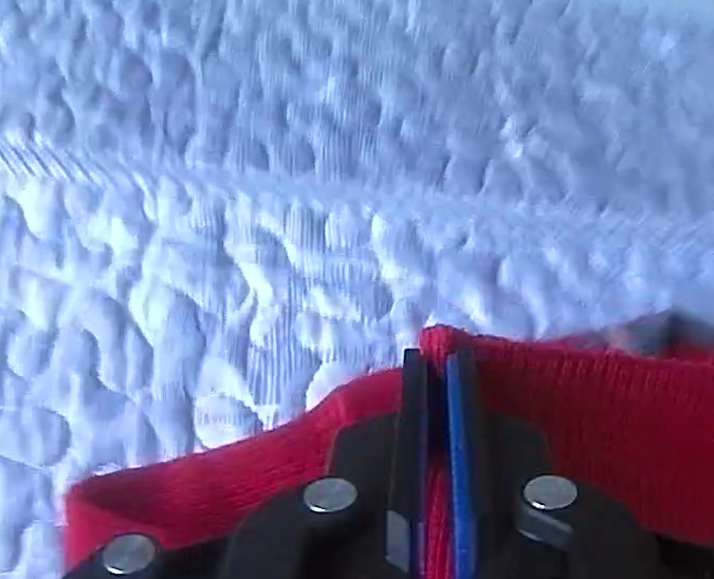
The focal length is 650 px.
The depth at the spot at <13, 351> is 20.9 cm.
The distance between the camera and the spot at <379, 68> comes out to 31.0 cm.
From the spot at <598, 219> to the spot at <13, 351> it is 24.4 cm.
Along the camera's viewing axis, the spot at <598, 219> is 27.3 cm out.
From the lens, the spot at <287, 254> is about 24.6 cm away.
From where the picture was taken, the spot at <476, 201> is about 27.0 cm away.
